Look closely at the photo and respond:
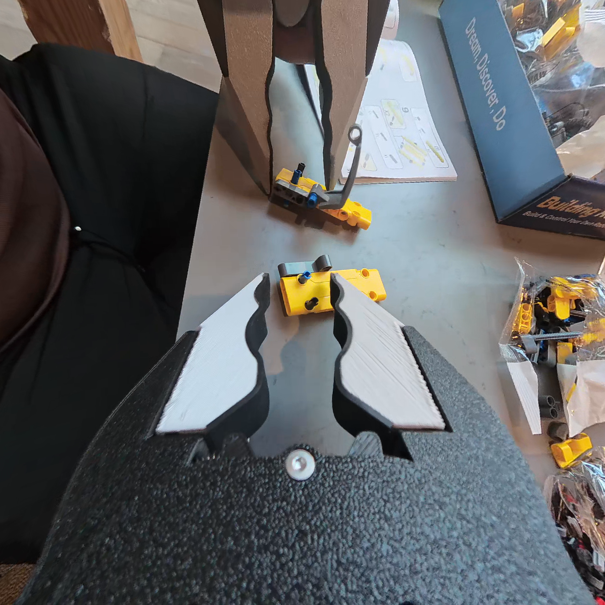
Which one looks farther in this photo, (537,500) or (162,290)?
(162,290)

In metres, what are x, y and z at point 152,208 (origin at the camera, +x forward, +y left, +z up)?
(0.300, 0.177, 0.111)

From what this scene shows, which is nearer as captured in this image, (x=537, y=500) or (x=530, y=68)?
(x=537, y=500)

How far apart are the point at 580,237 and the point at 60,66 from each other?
0.568 m

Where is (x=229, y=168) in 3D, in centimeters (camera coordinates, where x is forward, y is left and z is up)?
(18.1, 5.2, 9.6)

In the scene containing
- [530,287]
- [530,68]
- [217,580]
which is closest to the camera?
[217,580]

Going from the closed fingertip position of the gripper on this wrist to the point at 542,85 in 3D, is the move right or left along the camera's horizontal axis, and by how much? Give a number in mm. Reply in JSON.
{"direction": "right", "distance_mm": 289}

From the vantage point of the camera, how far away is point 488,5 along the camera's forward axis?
25.7 cm

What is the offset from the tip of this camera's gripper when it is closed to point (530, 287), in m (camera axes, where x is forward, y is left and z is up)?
(0.058, -0.190, -0.002)

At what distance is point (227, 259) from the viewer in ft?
0.528

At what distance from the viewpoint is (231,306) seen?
0.350ft

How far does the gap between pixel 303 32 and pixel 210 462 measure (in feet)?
0.751

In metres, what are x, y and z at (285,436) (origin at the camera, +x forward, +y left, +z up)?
(0.139, 0.009, -0.073)

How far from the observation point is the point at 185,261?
0.350m

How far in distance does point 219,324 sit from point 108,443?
1.84 inches

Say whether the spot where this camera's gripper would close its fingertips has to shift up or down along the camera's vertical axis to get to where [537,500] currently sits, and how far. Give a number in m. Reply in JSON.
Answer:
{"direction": "down", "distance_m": 0.053}

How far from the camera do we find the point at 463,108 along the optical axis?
283mm

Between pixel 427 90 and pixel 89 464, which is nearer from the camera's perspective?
pixel 89 464

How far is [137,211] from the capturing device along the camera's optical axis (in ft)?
0.946

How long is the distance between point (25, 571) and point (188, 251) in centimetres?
84.1

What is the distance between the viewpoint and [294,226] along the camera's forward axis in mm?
181

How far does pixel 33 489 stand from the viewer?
17.0 cm

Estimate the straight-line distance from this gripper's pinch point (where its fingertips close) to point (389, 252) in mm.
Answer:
84

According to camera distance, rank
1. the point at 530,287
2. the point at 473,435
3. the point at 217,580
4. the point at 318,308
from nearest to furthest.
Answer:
1. the point at 217,580
2. the point at 473,435
3. the point at 318,308
4. the point at 530,287

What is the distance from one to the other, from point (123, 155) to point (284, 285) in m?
0.267

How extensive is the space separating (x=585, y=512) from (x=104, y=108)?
508mm

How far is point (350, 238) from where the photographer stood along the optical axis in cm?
19.1
